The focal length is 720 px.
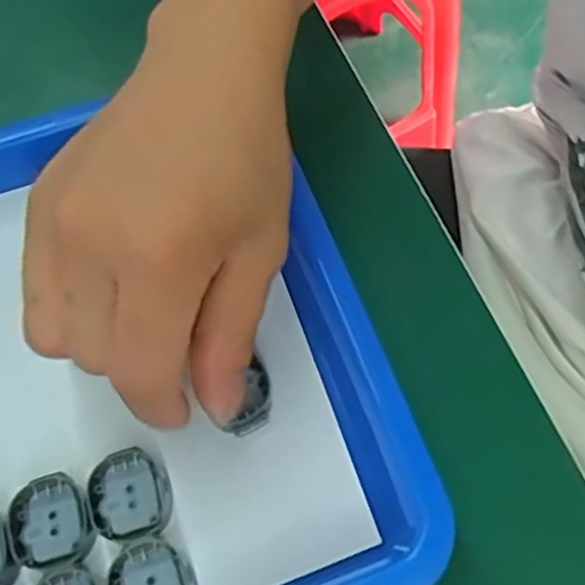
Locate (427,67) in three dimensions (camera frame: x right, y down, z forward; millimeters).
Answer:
(186, -312, 963)

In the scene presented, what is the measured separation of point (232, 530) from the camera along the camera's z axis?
25.3 cm

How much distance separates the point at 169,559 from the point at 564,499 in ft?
0.466

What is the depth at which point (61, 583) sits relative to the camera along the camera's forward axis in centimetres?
24.1

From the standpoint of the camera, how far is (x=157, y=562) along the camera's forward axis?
0.242 m

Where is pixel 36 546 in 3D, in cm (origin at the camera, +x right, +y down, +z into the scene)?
(-8.3, 8.1, 24.6)

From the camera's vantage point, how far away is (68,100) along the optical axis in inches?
35.97

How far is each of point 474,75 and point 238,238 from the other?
1143mm

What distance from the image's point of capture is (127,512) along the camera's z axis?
24.9 centimetres

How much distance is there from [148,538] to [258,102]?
146mm

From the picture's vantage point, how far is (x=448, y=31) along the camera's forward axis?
37.25 inches

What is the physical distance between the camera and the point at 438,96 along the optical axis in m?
1.010

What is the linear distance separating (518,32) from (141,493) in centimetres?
122.3

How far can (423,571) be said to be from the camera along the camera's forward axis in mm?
221

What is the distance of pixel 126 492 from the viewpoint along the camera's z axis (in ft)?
0.825

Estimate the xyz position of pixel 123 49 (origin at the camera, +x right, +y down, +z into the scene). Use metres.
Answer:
(-0.221, -0.319, 0.915)
